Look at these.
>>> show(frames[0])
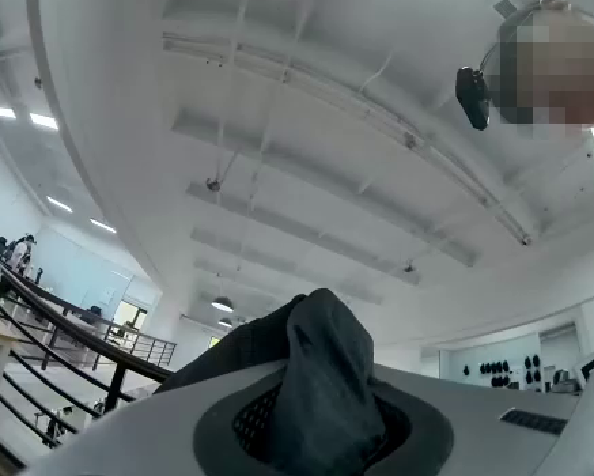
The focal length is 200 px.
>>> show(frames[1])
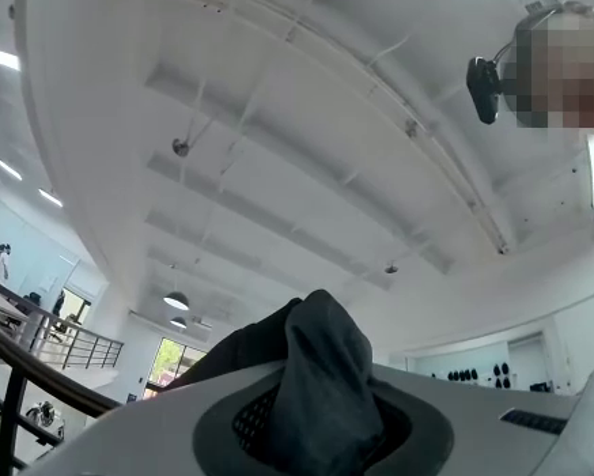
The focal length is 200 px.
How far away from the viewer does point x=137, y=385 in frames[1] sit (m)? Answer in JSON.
{"answer_m": 4.45}
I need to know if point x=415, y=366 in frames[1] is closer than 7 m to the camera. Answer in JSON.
{"answer": true}
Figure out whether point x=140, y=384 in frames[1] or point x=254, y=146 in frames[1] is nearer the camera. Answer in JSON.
{"answer": "point x=254, y=146 in frames[1]"}
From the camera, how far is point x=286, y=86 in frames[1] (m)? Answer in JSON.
{"answer_m": 1.90}
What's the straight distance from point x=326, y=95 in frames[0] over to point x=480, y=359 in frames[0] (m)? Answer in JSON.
{"answer_m": 6.37}
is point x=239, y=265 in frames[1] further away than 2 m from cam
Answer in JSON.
{"answer": true}
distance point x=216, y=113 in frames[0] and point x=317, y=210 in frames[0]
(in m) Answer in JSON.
{"answer_m": 2.11}
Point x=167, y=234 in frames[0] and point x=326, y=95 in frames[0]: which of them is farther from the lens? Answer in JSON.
{"answer": "point x=167, y=234 in frames[0]"}
